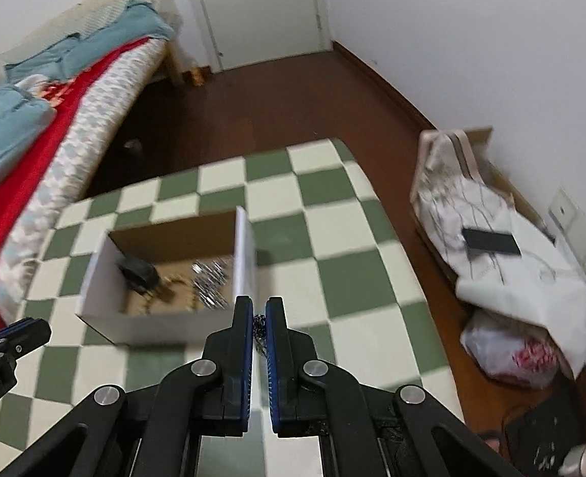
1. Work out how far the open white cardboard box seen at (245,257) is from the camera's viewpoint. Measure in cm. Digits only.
30.0
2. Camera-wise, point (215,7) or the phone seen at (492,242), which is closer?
phone seen at (492,242)
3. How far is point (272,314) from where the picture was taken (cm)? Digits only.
10.9
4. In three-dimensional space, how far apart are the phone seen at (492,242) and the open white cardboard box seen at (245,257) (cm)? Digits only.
59.9
